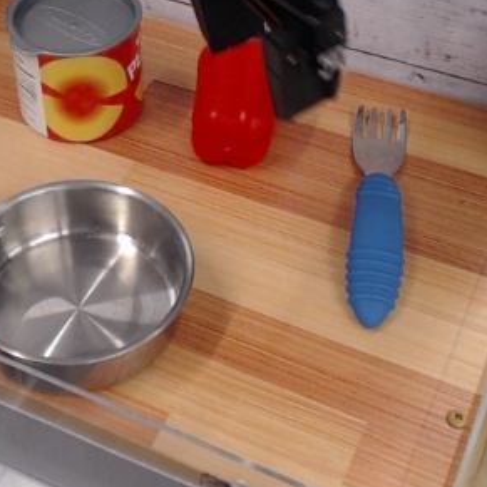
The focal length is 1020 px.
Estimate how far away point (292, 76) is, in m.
0.371
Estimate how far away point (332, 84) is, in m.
0.396
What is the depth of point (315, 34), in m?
0.362
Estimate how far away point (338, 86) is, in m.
0.394
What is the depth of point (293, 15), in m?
0.361
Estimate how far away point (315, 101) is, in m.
0.402
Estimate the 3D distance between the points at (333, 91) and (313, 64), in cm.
3.6
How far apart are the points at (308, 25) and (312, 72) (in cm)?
3.5
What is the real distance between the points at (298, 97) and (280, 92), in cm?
1.4
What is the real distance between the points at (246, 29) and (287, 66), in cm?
7.6
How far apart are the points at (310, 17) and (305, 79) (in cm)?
4.9
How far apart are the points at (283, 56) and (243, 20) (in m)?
0.076
